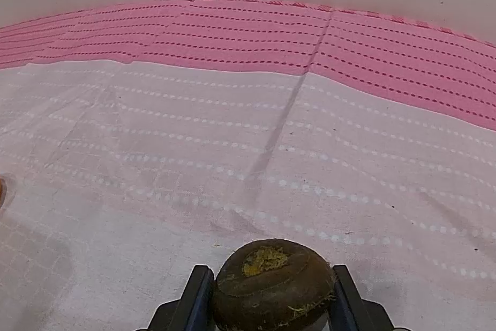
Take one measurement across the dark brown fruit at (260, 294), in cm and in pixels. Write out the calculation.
True size ≈ 4.1 cm
Edges: (215, 321), (324, 259)
Size in pixels = √((324 − 215)² + (321 − 259)²) = 125 px
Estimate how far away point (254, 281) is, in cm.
9.8
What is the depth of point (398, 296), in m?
0.117
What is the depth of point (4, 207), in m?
0.149
